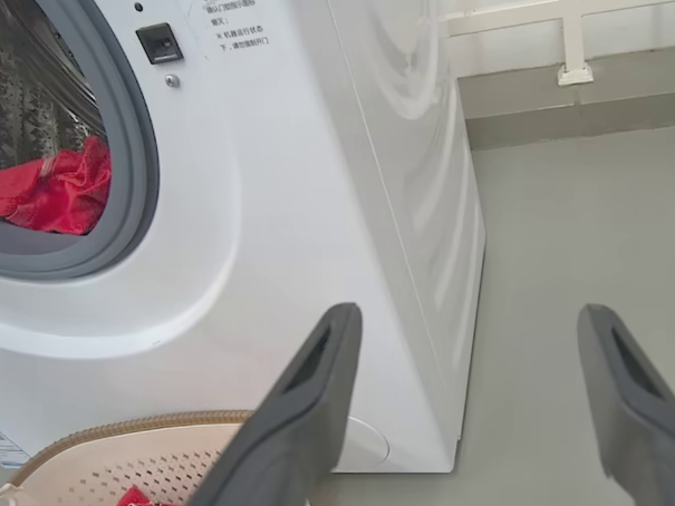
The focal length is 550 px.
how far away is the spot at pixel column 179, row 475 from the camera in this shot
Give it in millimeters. about 603 mm
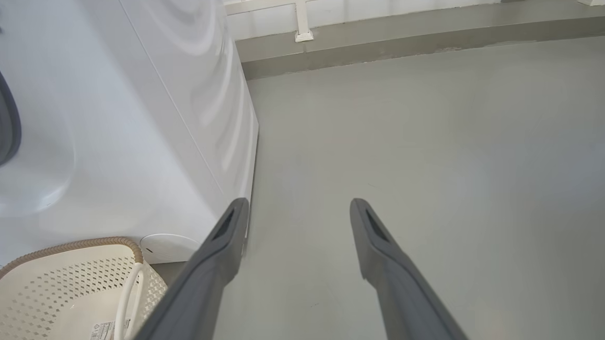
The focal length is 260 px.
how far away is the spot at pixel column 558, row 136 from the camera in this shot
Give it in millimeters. about 583 mm
